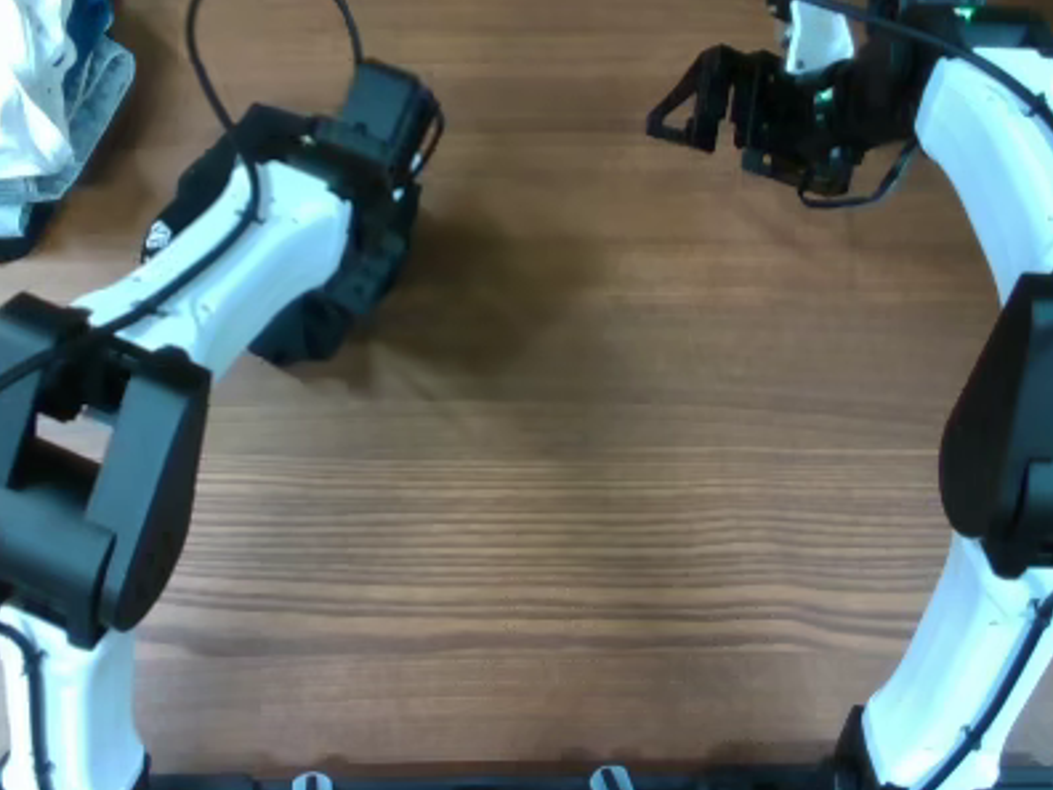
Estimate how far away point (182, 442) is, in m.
0.492
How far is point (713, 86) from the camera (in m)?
0.798
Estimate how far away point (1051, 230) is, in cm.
53.0
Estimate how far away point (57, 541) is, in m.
0.498
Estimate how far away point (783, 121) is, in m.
0.799
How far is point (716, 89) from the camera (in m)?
0.799
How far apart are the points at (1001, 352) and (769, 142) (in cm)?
31.5
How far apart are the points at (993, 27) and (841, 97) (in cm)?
12.2
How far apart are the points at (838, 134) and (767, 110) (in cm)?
5.0
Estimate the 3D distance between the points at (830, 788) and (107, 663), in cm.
42.4
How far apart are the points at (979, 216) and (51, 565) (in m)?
0.464
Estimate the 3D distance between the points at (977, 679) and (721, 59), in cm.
41.8
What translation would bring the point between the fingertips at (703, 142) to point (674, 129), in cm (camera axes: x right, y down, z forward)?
-3.3, 0.2, -5.8
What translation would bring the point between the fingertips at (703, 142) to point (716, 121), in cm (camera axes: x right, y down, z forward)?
-1.2, 0.3, -9.2
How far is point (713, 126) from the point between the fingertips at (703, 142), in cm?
9.4
